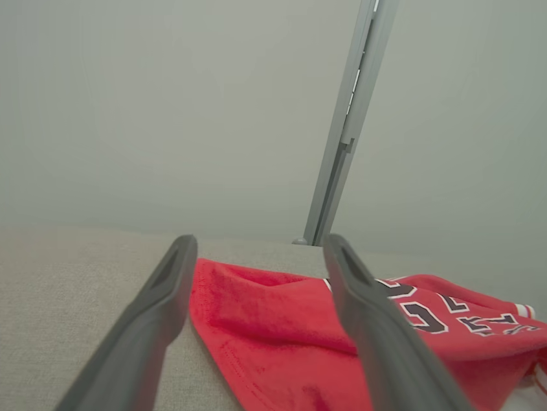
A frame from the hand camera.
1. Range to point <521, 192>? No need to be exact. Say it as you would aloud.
Thirty-three inches.
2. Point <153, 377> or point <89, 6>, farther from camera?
Point <89, 6>.
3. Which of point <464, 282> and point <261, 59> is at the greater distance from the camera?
Point <261, 59>.
